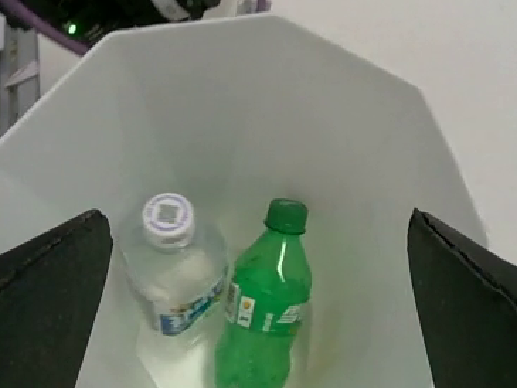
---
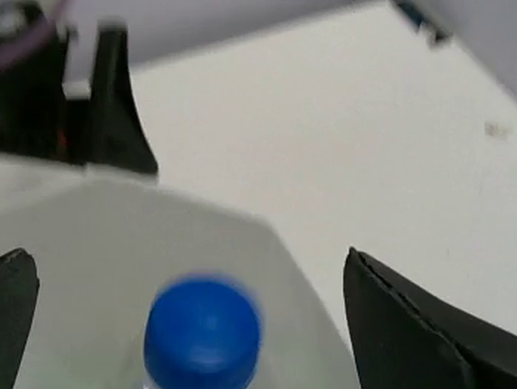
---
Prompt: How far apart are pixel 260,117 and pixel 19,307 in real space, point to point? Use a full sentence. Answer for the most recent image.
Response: Pixel 260,117 and pixel 19,307 sit about 57.6 centimetres from each other.

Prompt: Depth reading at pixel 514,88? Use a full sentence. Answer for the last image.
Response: The camera depth at pixel 514,88 is 72.3 centimetres.

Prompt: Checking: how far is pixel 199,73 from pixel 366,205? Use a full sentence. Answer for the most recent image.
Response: As the crow flies, pixel 199,73 to pixel 366,205 is 27.8 centimetres.

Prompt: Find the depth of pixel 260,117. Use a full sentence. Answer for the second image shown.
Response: The distance between the lens and pixel 260,117 is 69.4 centimetres.

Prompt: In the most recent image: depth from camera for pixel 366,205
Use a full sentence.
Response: The range from the camera to pixel 366,205 is 62.2 centimetres.

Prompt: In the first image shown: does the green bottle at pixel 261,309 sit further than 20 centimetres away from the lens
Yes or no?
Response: yes

